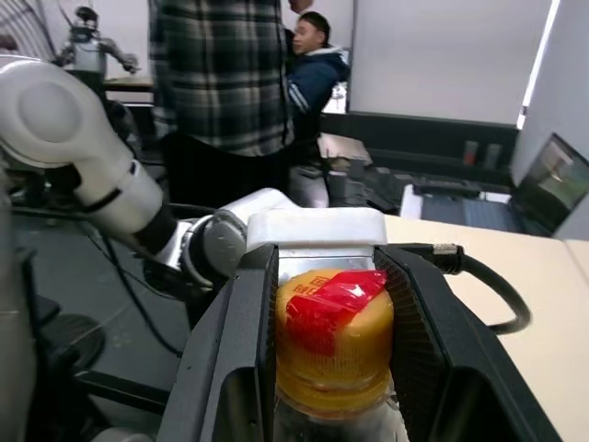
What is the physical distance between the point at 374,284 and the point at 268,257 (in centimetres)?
2.5

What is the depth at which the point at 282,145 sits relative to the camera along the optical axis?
2.827ft

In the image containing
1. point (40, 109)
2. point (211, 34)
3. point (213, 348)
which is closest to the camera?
point (213, 348)

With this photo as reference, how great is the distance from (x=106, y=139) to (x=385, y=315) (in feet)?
0.91

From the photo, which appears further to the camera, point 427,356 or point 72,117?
point 72,117

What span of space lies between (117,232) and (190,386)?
292 millimetres

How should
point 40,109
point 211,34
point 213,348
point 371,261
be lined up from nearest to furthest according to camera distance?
1. point 213,348
2. point 371,261
3. point 40,109
4. point 211,34

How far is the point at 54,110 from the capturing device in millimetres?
247

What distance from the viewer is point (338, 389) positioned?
0.08 m

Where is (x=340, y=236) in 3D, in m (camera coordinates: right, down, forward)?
(0.015, 0.005, 0.107)

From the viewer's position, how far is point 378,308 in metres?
0.08

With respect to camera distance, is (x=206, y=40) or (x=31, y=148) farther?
(x=206, y=40)

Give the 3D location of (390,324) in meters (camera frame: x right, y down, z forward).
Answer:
(0.022, 0.022, 0.078)

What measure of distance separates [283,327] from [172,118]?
0.80m

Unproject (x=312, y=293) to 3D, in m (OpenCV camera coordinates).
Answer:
(0.005, 0.016, 0.080)

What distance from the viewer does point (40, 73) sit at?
0.24m

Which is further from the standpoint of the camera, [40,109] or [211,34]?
[211,34]

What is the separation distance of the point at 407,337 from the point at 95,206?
0.29m

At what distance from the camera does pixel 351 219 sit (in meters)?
0.11

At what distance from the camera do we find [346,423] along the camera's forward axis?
0.09m

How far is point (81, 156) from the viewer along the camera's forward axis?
0.883 feet

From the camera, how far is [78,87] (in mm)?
264

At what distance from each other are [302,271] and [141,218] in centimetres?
25.7
